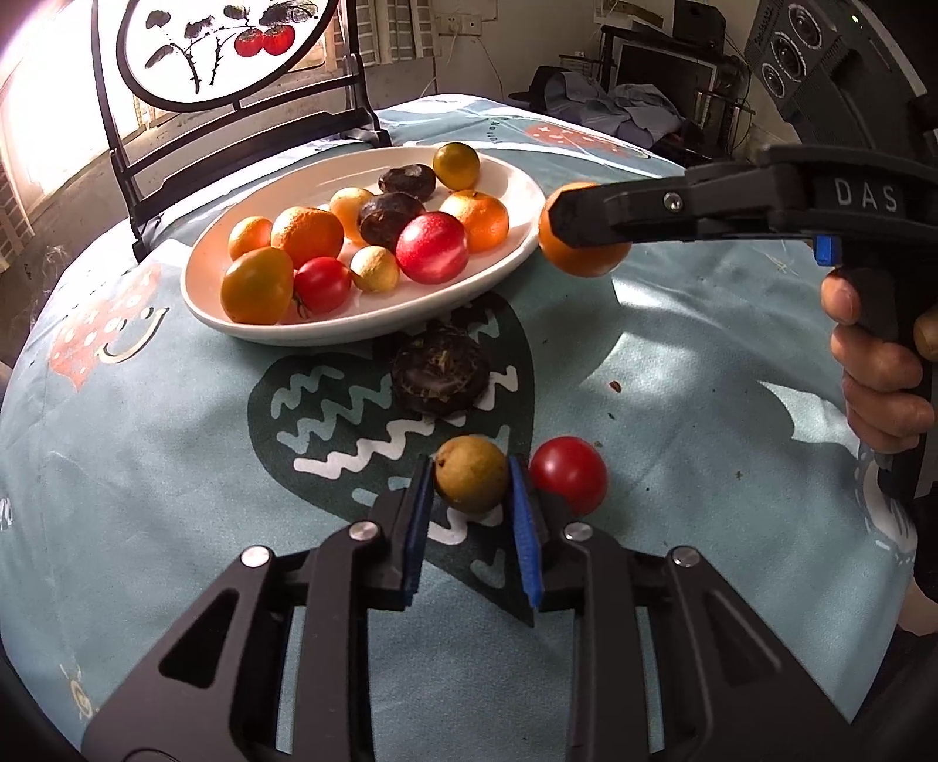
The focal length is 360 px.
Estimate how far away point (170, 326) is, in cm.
19.4
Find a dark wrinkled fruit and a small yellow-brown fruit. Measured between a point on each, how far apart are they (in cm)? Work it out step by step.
Dark wrinkled fruit: at (440, 370), depth ≈ 14.4 cm
Small yellow-brown fruit: at (470, 481), depth ≈ 11.0 cm
Gap in the image plane ≈ 3.7 cm
Depth gap = 14.4 - 11.0 = 3.4 cm
Total distance = √(gap in the image plane² + depth gap²) = √(3.7² + 3.4²) = 5.0 cm
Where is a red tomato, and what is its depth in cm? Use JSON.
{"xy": [567, 473], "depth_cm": 11.6}
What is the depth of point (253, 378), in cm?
16.4
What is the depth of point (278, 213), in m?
0.264
